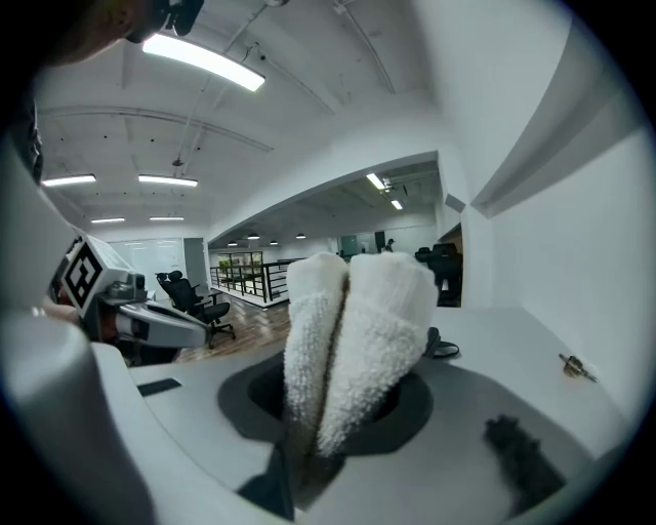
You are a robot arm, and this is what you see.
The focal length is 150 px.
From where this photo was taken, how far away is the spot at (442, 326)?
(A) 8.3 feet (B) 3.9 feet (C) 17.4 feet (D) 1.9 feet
D

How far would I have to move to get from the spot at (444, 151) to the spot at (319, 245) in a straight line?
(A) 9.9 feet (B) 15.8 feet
B

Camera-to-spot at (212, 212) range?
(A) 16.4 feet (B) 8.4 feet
A

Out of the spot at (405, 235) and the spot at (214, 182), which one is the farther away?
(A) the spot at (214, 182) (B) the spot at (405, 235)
B

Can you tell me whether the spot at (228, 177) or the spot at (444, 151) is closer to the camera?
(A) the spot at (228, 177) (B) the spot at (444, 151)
B

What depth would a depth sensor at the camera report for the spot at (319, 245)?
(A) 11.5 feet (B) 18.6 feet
B

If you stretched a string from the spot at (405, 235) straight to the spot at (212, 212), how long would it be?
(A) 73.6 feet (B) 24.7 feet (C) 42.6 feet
B

